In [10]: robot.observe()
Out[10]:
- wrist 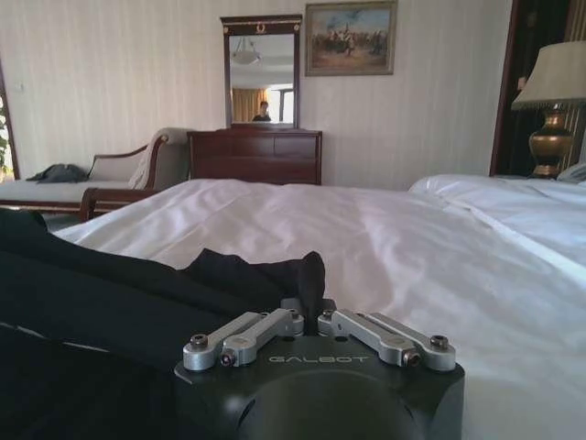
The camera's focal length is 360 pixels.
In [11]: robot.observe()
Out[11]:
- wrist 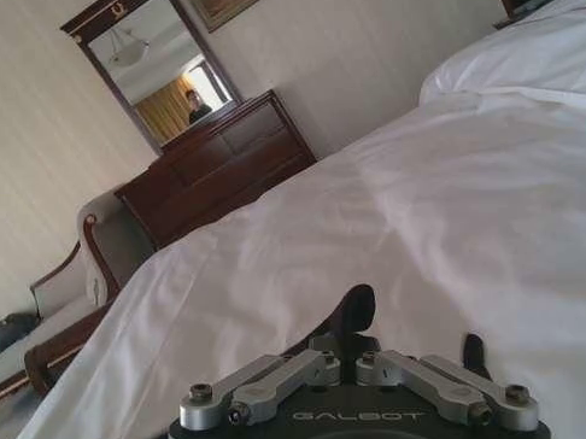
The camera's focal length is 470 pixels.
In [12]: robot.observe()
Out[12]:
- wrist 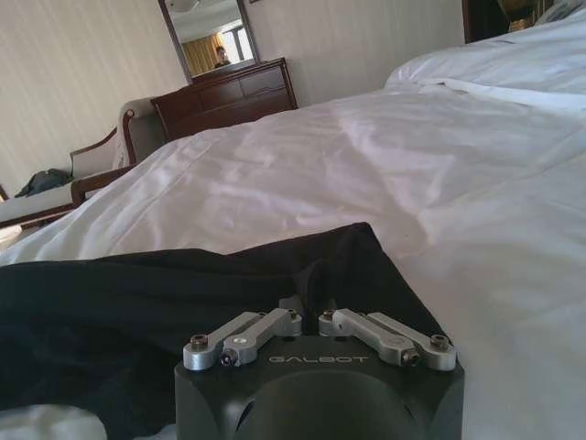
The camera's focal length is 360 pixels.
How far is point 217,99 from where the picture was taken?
around 2.96 m
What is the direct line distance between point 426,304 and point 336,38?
around 3.42 m
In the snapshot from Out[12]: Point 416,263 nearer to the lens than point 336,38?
yes
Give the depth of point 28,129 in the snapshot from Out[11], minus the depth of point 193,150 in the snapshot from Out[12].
2.25 m
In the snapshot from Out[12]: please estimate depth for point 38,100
around 3.46 m
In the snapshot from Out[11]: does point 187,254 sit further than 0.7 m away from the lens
yes
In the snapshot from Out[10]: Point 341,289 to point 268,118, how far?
around 3.12 m
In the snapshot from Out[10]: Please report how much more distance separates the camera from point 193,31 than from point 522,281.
around 2.82 m
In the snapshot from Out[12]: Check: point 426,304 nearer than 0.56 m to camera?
yes
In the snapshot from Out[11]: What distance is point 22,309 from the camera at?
around 3.72 m
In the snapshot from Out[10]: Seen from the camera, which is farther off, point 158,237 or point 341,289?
point 158,237
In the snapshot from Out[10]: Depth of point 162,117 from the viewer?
around 3.58 m
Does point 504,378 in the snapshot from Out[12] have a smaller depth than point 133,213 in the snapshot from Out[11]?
yes
